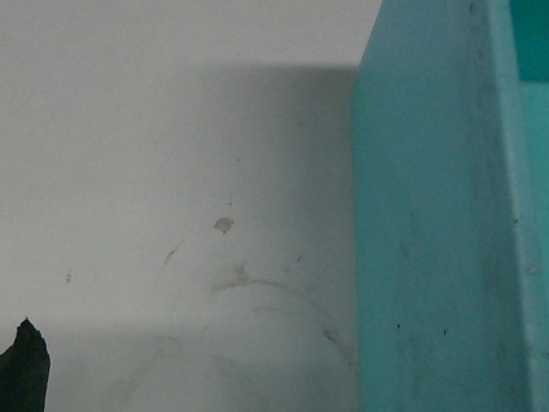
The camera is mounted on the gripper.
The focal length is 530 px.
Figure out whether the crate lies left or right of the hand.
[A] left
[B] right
[B]
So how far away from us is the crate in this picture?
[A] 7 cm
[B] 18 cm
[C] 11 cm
[A]
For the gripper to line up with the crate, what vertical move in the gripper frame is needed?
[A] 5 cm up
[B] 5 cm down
[A]
